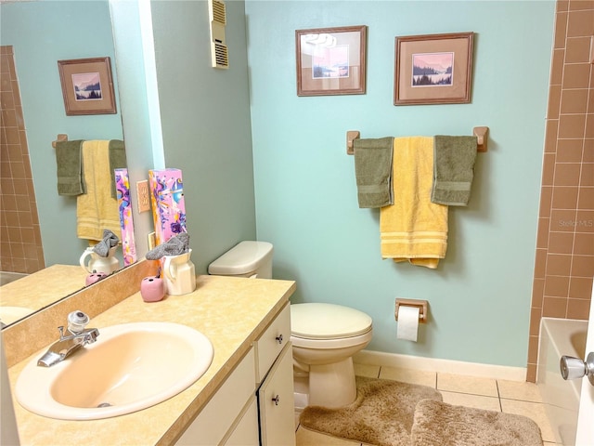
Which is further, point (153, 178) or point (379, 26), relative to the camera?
point (379, 26)

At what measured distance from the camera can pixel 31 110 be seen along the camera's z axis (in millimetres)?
1243

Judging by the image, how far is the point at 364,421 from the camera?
7.29ft

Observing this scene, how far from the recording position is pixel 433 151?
7.64 ft

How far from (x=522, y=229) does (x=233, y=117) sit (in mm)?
1584

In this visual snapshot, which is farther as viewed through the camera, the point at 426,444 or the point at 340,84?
the point at 340,84

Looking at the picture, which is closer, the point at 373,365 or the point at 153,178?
the point at 153,178

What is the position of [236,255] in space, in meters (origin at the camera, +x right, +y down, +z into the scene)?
(-0.29, 0.15, 2.26)

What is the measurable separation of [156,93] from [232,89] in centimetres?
70

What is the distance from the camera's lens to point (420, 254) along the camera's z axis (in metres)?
2.42

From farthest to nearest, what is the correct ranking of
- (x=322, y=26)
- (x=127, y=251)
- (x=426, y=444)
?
(x=322, y=26) > (x=426, y=444) > (x=127, y=251)

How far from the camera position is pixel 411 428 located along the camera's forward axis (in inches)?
84.9

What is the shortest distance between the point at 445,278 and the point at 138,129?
1729 millimetres

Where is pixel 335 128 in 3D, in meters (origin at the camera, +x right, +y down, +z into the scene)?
(0.21, -0.51, 2.54)

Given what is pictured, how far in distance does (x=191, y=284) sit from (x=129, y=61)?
0.82 metres

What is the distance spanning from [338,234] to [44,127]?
169cm

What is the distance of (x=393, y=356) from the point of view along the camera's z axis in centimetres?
270

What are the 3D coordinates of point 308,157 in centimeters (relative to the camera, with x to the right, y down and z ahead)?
(6, -36, 261)

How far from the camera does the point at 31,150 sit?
49.6 inches

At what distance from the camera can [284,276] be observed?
2797mm

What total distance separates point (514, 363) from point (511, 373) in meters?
0.06

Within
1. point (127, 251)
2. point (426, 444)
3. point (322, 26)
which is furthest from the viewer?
point (322, 26)

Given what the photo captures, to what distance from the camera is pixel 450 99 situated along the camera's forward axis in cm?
233
